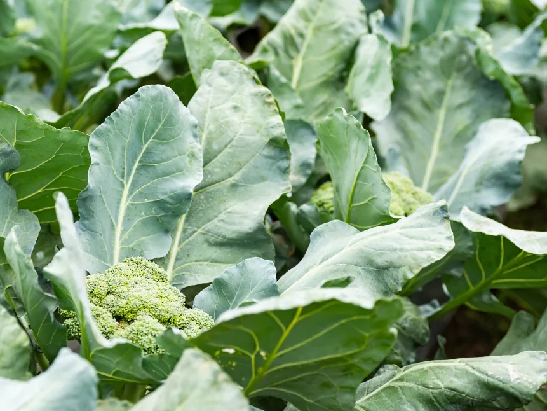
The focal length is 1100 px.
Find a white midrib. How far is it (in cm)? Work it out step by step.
Location: (438, 134)
Opposite edges: (424, 189), (453, 72)
Apparent size = √((453 - 424)² + (189 - 72)²) = 121 px
Actual size ≈ 15.2 cm
Distance = focal length × actual size / apparent size = 1100 × 15.2 / 121 = 138.2 cm
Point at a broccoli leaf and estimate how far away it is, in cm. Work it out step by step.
Location: (231, 177)
Opposite edges: (210, 281), (249, 70)
Apparent size = √((249 - 210)² + (281 - 70)²) = 215 px
Actual size ≈ 21.6 cm
Distance = focal length × actual size / apparent size = 1100 × 21.6 / 215 = 110.5 cm
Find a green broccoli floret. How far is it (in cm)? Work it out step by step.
Location: (136, 306)
Opposite edges: (59, 310), (211, 318)
Apparent size = √((211 - 59)² + (318 - 310)²) = 152 px
Actual size ≈ 13.7 cm
Distance = focal length × actual size / apparent size = 1100 × 13.7 / 152 = 99.1 cm
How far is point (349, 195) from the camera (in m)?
1.115
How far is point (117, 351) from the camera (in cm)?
91.6
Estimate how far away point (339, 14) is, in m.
1.329
